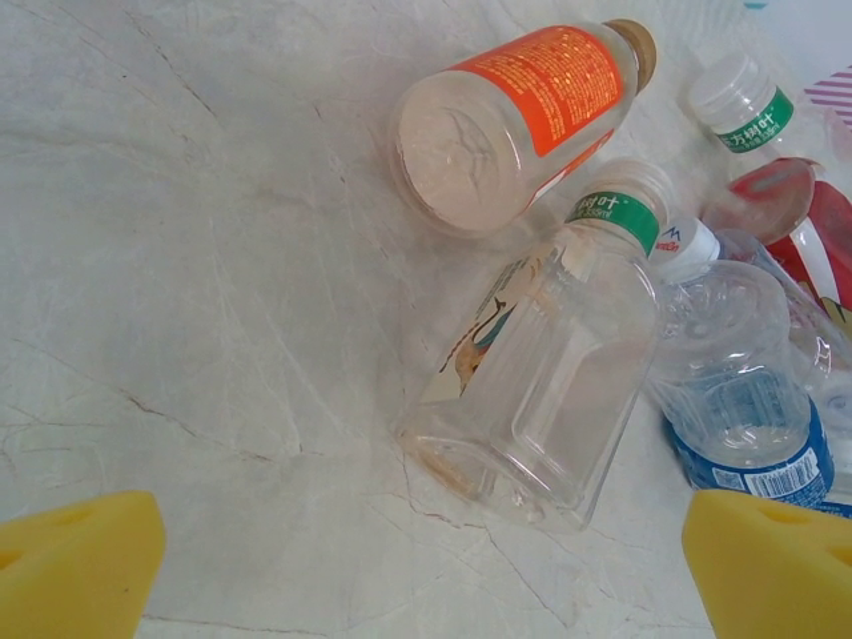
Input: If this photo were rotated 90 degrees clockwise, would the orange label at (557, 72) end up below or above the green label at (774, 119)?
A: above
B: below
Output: A
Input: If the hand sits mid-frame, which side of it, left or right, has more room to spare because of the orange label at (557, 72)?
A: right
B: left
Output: B
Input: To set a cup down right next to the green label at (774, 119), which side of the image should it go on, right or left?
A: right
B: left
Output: A
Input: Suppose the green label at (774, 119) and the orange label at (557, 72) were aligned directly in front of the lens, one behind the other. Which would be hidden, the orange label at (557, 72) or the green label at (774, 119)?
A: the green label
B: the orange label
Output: A
